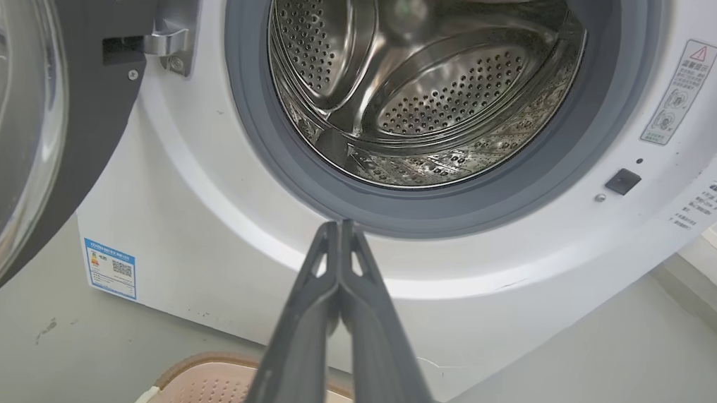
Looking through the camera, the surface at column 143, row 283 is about 0.469 m away.
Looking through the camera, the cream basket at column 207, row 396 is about 0.412 m away.
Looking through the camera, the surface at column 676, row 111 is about 0.281 m away.
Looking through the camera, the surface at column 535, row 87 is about 0.646 m away.
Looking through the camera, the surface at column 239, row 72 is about 0.299 m away.
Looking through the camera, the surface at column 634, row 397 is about 0.811 m away.
